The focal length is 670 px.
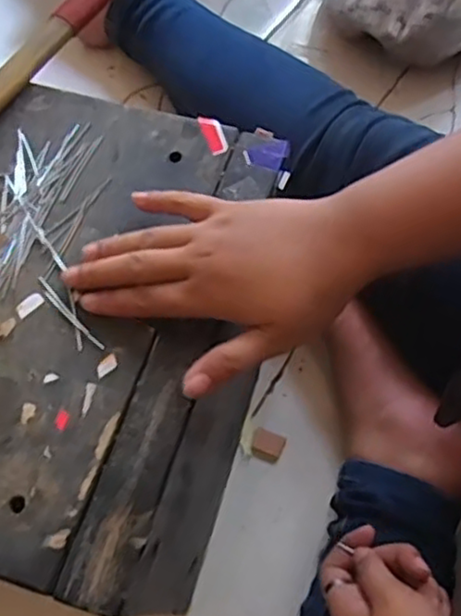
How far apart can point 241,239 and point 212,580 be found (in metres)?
0.295

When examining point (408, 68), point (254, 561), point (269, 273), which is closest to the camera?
point (269, 273)

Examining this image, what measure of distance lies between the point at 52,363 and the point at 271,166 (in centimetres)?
17.3

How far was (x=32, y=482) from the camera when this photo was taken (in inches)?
13.83

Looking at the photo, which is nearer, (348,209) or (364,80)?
(348,209)

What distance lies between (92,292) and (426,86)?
47.2 cm

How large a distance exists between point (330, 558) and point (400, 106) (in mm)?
469

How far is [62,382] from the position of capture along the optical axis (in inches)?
14.60

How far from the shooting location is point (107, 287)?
14.60 inches

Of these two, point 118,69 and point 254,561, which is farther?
point 118,69

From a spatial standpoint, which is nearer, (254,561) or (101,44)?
(254,561)

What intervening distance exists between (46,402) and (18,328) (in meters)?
0.047

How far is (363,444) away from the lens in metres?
0.499

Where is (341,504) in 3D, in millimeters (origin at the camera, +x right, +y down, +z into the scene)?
(81, 138, 485)

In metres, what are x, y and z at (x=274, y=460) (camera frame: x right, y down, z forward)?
(0.037, 0.119, 0.545)

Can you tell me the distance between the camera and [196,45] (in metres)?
0.616

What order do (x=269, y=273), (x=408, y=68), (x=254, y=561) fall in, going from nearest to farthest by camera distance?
(x=269, y=273) → (x=254, y=561) → (x=408, y=68)

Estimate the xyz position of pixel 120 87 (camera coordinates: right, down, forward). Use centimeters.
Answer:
(-11.5, -23.8, 71.3)

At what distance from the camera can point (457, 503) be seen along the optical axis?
46.8 centimetres

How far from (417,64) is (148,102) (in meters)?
0.285

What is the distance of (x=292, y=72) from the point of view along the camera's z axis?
59.8cm

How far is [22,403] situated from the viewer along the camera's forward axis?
36.9 cm

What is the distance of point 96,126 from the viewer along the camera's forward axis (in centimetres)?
43.5
